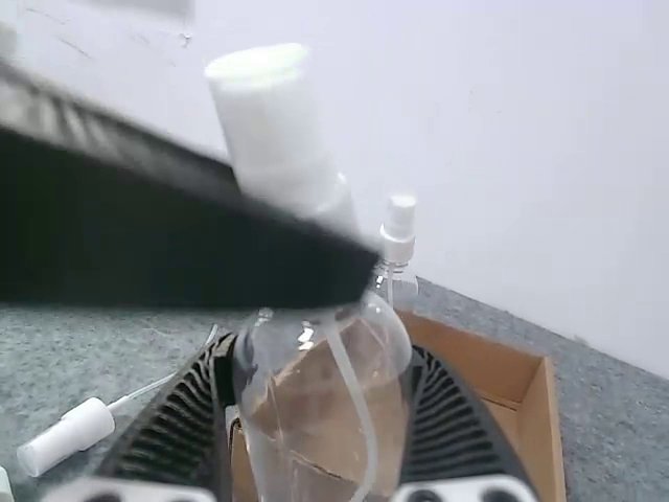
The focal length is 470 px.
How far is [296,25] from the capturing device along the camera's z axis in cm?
51.4

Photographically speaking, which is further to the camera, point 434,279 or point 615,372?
point 434,279

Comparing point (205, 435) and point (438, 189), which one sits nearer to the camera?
point (205, 435)

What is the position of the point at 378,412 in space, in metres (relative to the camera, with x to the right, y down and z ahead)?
(0.009, 0.040, 0.118)

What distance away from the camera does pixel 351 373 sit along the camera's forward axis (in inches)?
4.51

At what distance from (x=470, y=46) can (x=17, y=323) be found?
1.420 ft

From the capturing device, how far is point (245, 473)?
0.23m

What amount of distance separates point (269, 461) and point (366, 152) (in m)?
0.43

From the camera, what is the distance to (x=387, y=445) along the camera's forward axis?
120mm

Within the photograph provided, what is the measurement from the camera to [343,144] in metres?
0.53

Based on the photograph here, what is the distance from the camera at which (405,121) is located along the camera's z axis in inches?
19.04

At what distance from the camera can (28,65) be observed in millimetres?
797

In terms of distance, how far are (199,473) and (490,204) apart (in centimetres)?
42.3

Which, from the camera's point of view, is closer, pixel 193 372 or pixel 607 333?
pixel 193 372

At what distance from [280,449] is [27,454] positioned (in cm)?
18.7

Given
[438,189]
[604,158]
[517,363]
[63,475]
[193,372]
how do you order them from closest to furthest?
[193,372] < [63,475] < [517,363] < [604,158] < [438,189]

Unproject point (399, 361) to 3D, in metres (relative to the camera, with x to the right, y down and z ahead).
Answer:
(0.014, 0.028, 0.119)

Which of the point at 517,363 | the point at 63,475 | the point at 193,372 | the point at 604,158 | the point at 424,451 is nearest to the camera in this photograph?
the point at 424,451

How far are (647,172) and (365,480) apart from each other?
383mm

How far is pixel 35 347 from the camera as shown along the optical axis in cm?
32.0

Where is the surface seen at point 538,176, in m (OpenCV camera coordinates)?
(0.178, -0.069, 0.434)

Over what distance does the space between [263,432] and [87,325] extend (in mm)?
287

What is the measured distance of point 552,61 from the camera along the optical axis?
15.80 inches
